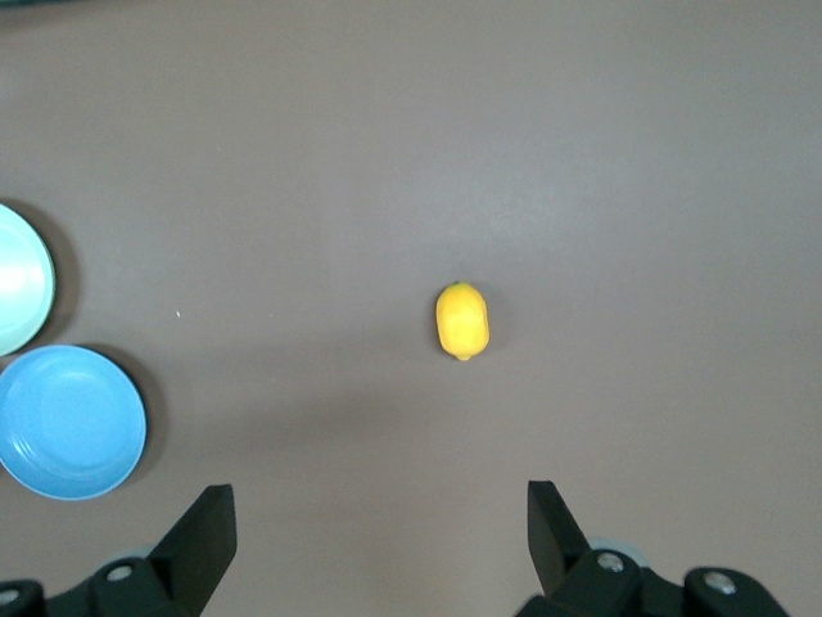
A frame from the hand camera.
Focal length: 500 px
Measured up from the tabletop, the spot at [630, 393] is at 0 centimetres.
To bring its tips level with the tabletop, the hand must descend 46 centimetres.
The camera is 61 centimetres above the tabletop.
